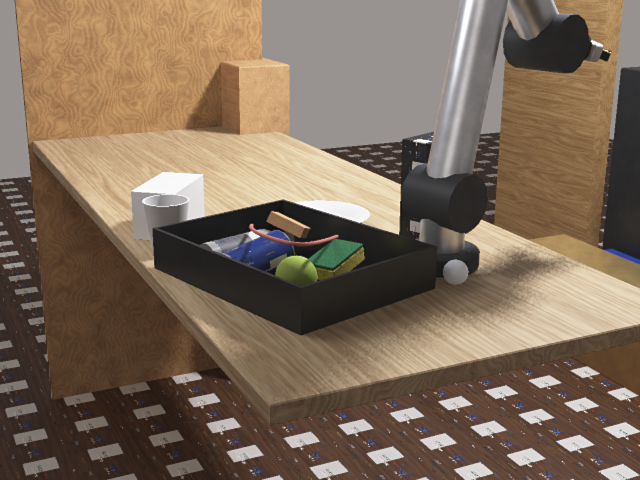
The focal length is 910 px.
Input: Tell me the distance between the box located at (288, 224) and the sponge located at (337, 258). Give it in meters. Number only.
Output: 0.16
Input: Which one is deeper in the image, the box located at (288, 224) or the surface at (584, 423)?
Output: surface at (584, 423)
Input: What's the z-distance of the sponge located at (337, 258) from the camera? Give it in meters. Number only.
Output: 1.52
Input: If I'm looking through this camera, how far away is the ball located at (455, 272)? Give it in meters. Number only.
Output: 1.53
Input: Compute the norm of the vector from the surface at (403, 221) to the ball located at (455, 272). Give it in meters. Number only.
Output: 0.24
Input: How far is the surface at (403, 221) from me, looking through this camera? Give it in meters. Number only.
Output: 1.75
